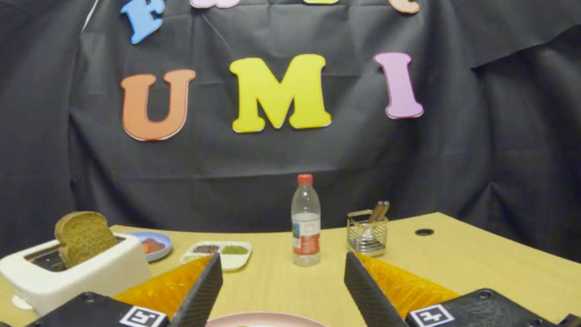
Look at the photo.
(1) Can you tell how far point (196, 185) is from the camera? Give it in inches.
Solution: 34.0 in
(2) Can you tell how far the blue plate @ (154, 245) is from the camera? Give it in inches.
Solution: 22.2 in
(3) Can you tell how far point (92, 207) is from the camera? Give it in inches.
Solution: 31.1 in
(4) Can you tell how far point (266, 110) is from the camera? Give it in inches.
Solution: 35.0 in
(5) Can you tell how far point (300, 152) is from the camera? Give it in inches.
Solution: 35.2 in
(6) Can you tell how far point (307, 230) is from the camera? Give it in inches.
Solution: 20.0 in
